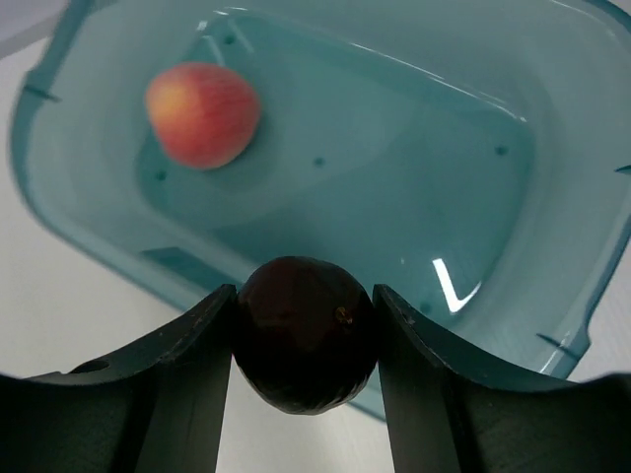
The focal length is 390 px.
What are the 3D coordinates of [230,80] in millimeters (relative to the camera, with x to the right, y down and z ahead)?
(-57, -106, 256)

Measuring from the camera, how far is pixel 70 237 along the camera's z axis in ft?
0.77

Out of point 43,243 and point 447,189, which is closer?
point 447,189

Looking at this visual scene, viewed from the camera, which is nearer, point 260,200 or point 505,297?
point 505,297

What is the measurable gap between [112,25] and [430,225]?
0.27m

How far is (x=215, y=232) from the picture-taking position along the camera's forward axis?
30.6 centimetres

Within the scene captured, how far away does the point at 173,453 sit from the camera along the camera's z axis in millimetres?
76

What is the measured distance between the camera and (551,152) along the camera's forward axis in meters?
0.26

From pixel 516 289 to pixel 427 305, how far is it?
0.204 ft

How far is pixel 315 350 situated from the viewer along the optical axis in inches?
4.43

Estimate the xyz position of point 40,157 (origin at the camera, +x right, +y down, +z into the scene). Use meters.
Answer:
(-0.181, -0.055, 0.252)

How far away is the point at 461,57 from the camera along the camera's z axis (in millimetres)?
274

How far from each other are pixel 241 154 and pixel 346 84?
0.327 feet

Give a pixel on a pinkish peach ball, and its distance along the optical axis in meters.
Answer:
[202, 113], 0.243 meters

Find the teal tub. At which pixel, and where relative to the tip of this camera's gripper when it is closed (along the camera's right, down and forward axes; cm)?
(551, 227), offset (16.9, -2.9, 12.0)

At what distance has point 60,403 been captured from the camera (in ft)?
0.14

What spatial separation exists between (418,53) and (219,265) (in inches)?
8.68

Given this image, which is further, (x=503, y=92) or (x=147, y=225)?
(x=147, y=225)

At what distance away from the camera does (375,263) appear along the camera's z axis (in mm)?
285
